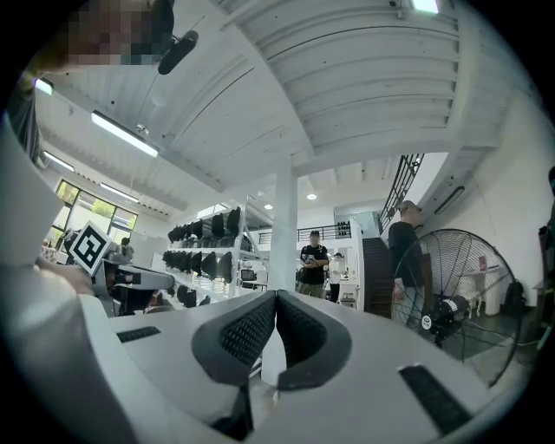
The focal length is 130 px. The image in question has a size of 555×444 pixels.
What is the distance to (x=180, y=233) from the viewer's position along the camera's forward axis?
1655mm

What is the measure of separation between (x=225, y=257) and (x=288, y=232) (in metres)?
0.678

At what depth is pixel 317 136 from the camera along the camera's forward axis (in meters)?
1.457

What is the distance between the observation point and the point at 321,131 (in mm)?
1380

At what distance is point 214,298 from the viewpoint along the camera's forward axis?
3.231 ft

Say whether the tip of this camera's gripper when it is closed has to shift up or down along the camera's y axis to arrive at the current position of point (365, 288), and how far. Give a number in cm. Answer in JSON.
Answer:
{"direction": "down", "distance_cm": 141.0}

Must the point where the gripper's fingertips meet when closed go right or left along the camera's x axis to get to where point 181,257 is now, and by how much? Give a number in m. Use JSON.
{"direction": "left", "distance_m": 1.177}

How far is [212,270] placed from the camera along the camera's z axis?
106.5 centimetres

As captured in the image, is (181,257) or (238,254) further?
(181,257)

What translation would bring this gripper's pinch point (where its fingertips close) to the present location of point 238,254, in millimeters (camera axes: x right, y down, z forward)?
(-326, 215, 925)

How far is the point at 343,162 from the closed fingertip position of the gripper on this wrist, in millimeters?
1841

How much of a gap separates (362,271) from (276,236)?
237.7 centimetres

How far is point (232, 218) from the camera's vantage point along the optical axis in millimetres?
1105

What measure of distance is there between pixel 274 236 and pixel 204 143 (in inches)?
65.35

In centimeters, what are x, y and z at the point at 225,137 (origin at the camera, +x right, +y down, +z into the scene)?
(-72.2, -114.4, 150.8)

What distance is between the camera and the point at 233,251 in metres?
1.037

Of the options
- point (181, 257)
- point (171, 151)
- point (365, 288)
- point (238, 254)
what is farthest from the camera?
point (365, 288)

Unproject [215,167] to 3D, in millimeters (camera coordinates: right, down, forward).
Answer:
(-1100, -949, 2053)

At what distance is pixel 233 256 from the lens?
102.1 cm

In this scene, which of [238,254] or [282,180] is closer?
[238,254]

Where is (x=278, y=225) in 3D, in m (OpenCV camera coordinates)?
(0.003, 0.034, 1.454)

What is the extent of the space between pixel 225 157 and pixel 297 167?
1.150 m

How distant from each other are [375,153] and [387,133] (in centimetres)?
32.8

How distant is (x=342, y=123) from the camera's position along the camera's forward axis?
123.2cm

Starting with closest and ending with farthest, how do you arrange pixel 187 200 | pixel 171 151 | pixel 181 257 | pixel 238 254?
pixel 238 254
pixel 181 257
pixel 171 151
pixel 187 200

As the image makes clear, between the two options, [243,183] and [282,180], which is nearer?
[282,180]

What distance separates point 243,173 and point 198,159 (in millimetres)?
812
